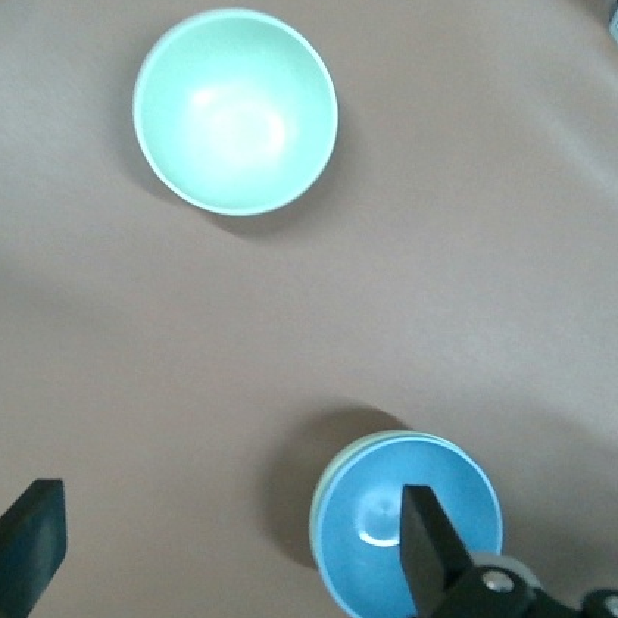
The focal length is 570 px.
**Question:** More than 20 cm wide: is that true of the green bowl near x=233, y=93?
**Answer:** no

**Question:** Please compute the straight-line distance between the green bowl near x=233, y=93 and the blue bowl near x=358, y=495.
**Answer:** approx 31.4 cm

**Question:** what depth is the green bowl near x=233, y=93 at
**Answer:** About 41.8 cm from the camera.

